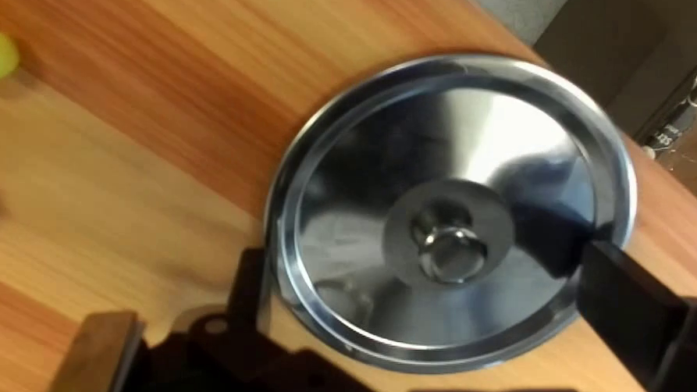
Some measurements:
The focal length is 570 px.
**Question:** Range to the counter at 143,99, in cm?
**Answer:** 14.3

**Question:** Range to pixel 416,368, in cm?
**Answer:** 17.7

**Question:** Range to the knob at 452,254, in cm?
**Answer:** 15.6

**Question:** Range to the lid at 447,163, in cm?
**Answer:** 15.2

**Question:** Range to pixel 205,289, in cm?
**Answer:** 16.8

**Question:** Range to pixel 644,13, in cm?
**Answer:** 51.8

